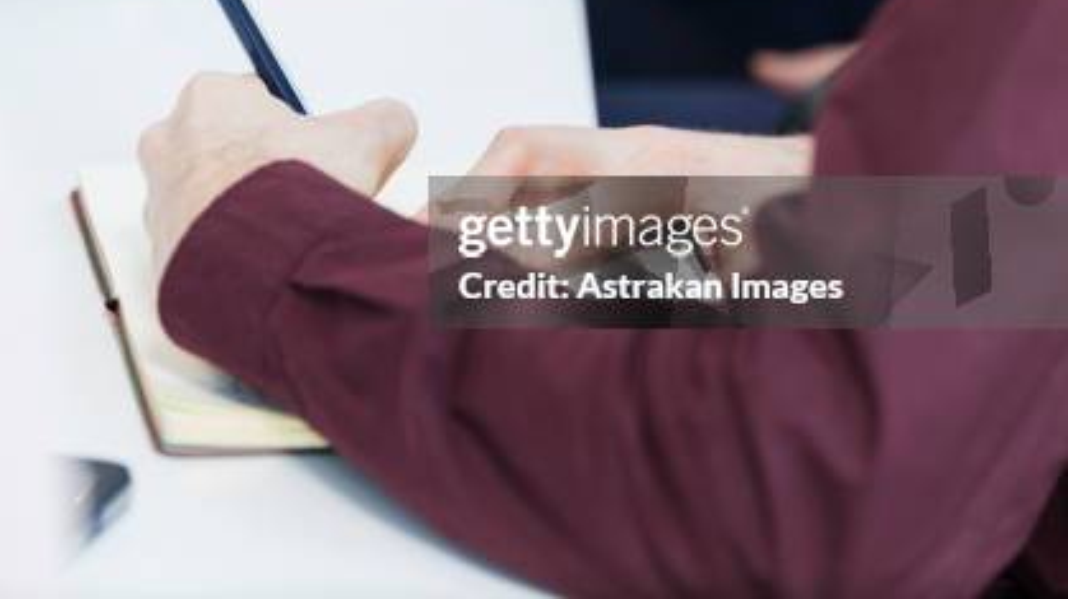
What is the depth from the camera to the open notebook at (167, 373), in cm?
201.0
